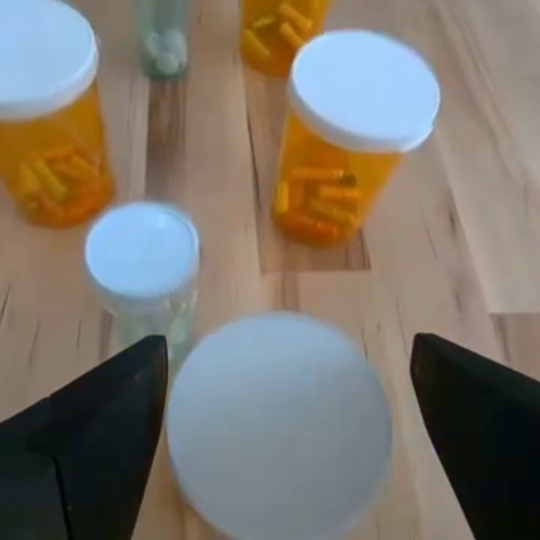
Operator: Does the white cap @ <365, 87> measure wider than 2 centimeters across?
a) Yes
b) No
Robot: a)
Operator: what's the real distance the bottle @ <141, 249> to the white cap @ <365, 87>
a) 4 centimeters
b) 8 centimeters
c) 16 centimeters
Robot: b)
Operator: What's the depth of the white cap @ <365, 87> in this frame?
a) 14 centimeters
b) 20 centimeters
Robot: a)
